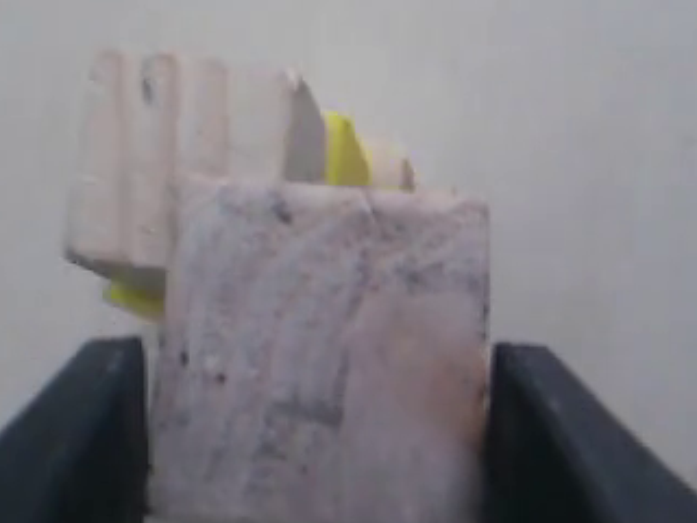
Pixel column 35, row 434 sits 9.9 cm from the camera.
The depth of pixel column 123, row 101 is 20.5 cm.
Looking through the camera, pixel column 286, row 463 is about 9.1 cm away.
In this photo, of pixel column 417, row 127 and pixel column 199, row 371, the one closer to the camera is pixel column 199, row 371.
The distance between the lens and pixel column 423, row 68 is 43.4 cm.
